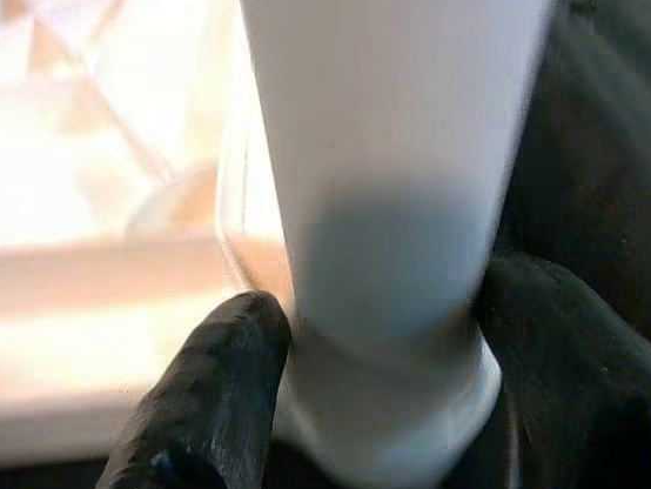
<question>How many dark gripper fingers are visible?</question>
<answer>Two fingers.</answer>
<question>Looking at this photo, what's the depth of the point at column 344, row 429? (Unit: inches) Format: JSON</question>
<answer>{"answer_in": 4.0}</answer>
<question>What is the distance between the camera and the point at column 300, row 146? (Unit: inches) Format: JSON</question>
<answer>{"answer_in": 2.6}</answer>
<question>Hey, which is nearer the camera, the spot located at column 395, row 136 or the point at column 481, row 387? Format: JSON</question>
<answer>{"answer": "spot located at column 395, row 136"}</answer>
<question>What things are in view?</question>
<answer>Dark gripper fingers, a white tapered object, a bright pale surface.</answer>
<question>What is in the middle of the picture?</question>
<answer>It is a smooth, white, tapered object held between the gripper fingers.</answer>
